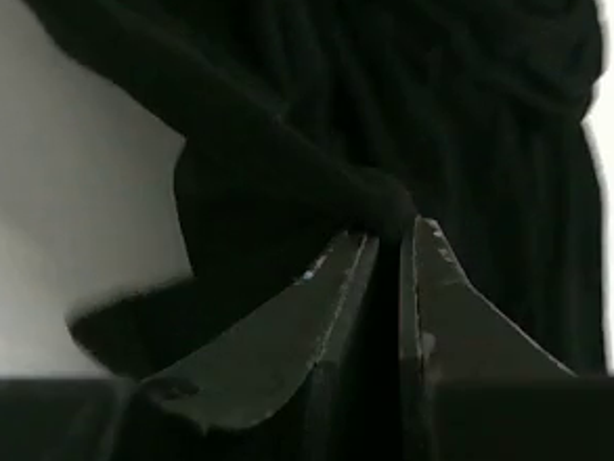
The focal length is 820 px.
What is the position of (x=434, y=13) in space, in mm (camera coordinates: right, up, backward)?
(48, 81, -298)

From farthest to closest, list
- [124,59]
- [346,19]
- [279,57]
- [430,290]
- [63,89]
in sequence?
[346,19] → [279,57] → [63,89] → [124,59] → [430,290]

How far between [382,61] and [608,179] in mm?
166

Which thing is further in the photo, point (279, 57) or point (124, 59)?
point (279, 57)

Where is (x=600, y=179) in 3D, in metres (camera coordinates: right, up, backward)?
(0.140, 0.024, -0.376)

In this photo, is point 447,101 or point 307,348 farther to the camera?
point 447,101

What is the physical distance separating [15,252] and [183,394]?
0.580 feet

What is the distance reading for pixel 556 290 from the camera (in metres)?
0.348

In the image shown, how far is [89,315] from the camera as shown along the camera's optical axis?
24.5 cm

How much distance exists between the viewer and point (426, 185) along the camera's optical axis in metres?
0.302

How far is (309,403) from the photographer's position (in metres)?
0.071

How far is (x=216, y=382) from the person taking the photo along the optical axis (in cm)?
7.8

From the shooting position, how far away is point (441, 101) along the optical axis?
30.8 cm

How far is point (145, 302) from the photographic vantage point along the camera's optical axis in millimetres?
238

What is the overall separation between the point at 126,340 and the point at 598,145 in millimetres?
259

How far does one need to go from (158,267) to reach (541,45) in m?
0.179

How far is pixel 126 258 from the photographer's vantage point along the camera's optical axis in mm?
254

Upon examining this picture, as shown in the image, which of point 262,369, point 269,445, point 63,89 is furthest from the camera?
point 63,89

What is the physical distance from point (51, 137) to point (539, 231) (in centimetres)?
19.9

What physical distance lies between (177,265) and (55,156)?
0.049m

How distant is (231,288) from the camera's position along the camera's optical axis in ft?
0.737

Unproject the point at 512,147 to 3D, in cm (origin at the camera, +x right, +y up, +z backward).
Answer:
(8.4, 3.4, -32.5)

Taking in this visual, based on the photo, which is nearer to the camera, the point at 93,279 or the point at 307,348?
the point at 307,348
